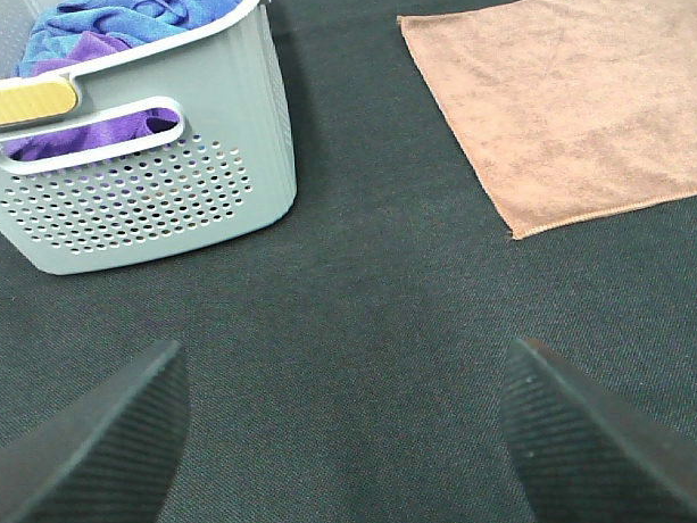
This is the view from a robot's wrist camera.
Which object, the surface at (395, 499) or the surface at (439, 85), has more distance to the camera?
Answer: the surface at (439, 85)
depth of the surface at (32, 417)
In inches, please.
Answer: 15.2 in
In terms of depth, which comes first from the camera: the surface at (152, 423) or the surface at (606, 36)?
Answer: the surface at (152, 423)
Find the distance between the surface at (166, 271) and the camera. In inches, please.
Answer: 17.7 in
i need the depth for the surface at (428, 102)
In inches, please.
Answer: 21.4 in
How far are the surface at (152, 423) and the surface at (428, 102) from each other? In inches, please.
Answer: 19.4 in
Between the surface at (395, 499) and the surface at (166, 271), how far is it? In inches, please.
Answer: 9.7 in
